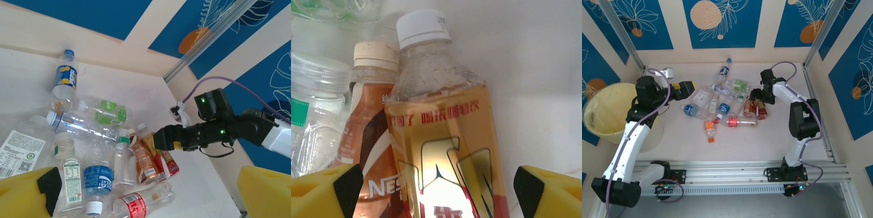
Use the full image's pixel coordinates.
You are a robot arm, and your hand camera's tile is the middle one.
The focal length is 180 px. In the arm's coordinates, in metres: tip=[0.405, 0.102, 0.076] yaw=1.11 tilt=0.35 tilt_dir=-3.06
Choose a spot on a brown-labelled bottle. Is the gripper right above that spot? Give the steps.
Brown-labelled bottle: at (368, 136)
Spot straight below the gripper: (438, 172)
Gap right in the image ≈ -0.049 m
Gap up in the image ≈ 0.011 m
Image right, in the arm's axes = (cos(yaw), sin(yaw)) = (cos(1.11), sin(1.11)) = (0.445, 0.896)
Image up, in the arm's axes = (-sin(yaw), cos(yaw)) = (-0.896, 0.445)
Move = gap right × image right + gap up × image up = -0.049 × (0.445, 0.896) + 0.011 × (-0.896, 0.445) = (-0.032, -0.039) m
Target = tip + move = (0.405, 0.102) + (-0.032, -0.039) = (0.373, 0.063) m
Length of the move = √((-0.032)² + (-0.039)²) = 0.050 m
Lined up (within 0.02 m)? 0.050 ≥ 0.02, so no
